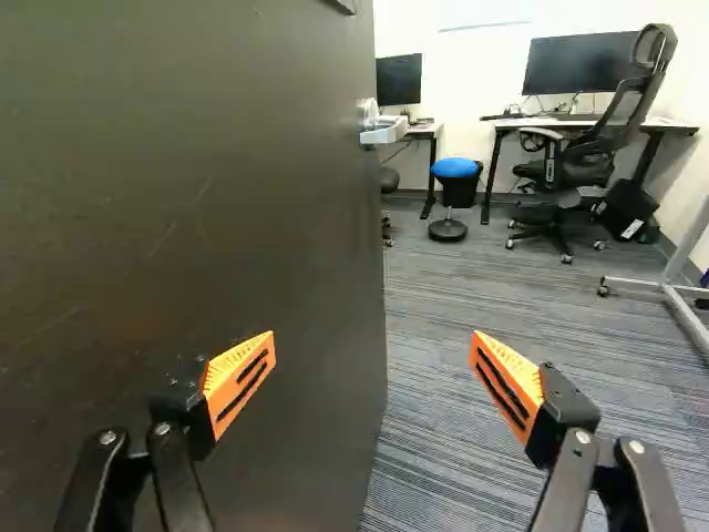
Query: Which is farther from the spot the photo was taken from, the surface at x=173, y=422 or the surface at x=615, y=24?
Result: surface at x=615, y=24
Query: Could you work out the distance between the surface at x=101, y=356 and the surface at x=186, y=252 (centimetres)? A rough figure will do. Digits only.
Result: 6
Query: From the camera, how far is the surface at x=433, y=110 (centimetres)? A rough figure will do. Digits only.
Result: 255
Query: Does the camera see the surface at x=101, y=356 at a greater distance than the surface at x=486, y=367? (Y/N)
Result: N
